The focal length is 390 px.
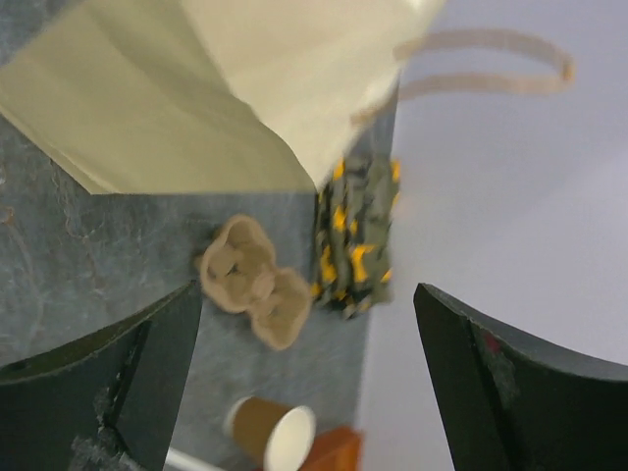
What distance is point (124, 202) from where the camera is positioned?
386mm

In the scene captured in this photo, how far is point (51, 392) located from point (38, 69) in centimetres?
24.1

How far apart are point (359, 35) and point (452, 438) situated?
19.0 cm

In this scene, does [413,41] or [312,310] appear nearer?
[413,41]

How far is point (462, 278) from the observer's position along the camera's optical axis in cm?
74.6

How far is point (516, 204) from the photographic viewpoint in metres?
0.707

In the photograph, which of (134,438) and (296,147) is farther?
(296,147)

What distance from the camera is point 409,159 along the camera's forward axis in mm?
838

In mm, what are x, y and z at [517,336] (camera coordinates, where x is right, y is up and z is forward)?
(49, -24, 90)

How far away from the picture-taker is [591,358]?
7.4 centimetres

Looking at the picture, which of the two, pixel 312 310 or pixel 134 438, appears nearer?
pixel 134 438

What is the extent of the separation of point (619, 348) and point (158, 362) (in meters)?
0.736

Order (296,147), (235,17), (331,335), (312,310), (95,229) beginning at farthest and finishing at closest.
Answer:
(331,335)
(312,310)
(95,229)
(296,147)
(235,17)

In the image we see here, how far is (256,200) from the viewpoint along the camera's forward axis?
0.535 metres

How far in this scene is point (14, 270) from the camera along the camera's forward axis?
316 mm

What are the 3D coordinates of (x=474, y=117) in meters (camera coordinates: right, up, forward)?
(0.327, 0.241, 0.770)

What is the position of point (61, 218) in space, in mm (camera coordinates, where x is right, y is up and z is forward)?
(-225, 16, 341)

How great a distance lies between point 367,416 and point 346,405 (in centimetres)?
7.5

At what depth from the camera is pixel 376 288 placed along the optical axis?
0.737m

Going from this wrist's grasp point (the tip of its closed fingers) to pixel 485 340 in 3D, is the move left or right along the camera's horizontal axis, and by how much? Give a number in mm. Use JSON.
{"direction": "right", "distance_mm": 42}

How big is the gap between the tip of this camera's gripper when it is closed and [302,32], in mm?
115

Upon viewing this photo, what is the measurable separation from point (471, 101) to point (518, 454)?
82.2cm

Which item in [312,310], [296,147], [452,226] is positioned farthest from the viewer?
[452,226]

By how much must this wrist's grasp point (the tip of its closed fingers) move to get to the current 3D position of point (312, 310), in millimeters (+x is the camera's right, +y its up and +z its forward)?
(2, -106, 512)

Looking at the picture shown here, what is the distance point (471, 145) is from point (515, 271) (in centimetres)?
26.1

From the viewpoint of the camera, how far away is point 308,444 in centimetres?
51.6

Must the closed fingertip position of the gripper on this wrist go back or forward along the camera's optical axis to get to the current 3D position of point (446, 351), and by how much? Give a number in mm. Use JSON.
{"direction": "back", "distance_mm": 36}
